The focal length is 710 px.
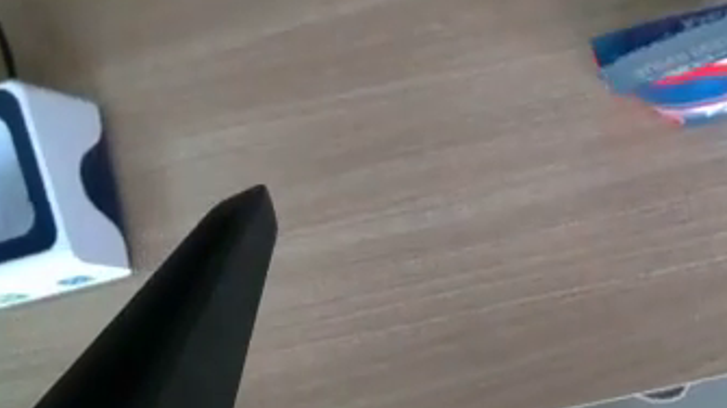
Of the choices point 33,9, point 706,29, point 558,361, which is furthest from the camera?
point 33,9

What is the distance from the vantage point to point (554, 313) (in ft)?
1.297

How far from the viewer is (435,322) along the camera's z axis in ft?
1.355

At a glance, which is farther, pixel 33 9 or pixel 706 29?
pixel 33 9

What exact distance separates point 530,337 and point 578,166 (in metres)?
0.104

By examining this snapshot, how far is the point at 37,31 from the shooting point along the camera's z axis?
0.501m

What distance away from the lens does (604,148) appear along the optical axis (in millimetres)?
398

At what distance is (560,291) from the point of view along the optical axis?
0.396 meters

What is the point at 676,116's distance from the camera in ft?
1.233

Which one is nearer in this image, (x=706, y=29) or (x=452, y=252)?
(x=706, y=29)

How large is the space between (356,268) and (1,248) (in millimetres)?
191

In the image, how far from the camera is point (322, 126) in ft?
1.458

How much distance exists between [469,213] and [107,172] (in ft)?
0.731

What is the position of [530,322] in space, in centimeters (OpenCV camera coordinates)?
(9.7, 6.8, 39.9)

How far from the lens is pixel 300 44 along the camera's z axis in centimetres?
45.4

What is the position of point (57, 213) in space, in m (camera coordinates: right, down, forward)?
(-0.161, 0.006, 0.417)

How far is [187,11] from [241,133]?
8.6 cm

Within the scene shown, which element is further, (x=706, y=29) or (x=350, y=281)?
(x=350, y=281)

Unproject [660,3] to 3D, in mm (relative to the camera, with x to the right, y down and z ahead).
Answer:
(174, -118, 398)

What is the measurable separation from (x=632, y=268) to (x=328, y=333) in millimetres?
182

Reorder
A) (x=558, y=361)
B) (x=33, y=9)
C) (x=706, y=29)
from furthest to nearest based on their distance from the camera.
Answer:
1. (x=33, y=9)
2. (x=558, y=361)
3. (x=706, y=29)

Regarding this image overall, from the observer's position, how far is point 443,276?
41.5 cm

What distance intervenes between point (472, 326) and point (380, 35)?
0.602 ft
